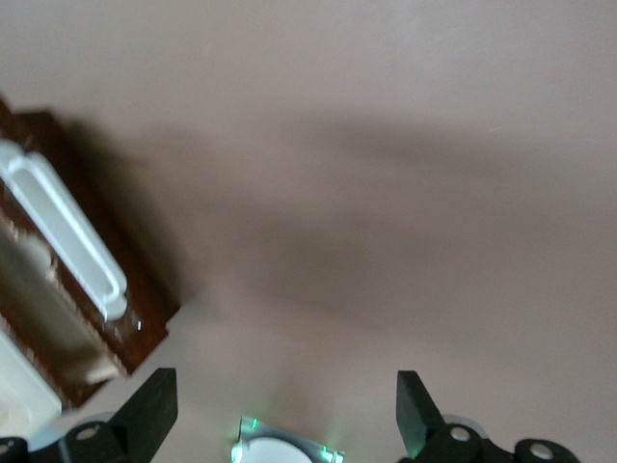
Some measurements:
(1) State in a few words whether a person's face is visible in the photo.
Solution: No, no face visible.
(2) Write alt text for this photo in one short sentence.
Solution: A robot gripper's view of a pale surface with a dark brown and white object at the left edge.
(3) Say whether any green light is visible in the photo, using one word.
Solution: Yes
(4) Check whether the point at <126, 108> lies at a greater depth than the point located at <24, 386>. (yes/no)
Solution: yes
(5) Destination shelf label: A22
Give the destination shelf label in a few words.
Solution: Shelf A22
